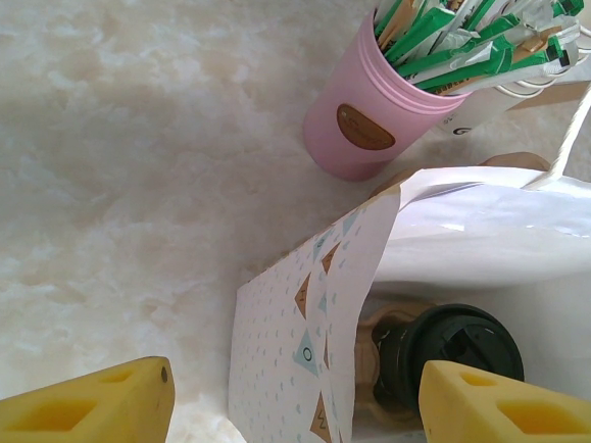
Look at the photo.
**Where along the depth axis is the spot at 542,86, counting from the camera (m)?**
The depth is 0.380 metres.

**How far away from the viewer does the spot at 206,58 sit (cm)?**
About 42.8 centimetres from the camera.

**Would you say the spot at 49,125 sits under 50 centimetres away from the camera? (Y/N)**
Y

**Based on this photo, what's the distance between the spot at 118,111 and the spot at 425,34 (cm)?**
The distance is about 28.2 centimetres.

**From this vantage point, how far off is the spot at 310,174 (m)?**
Somewhere near 0.424 metres.

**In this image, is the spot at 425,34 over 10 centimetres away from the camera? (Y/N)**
Y

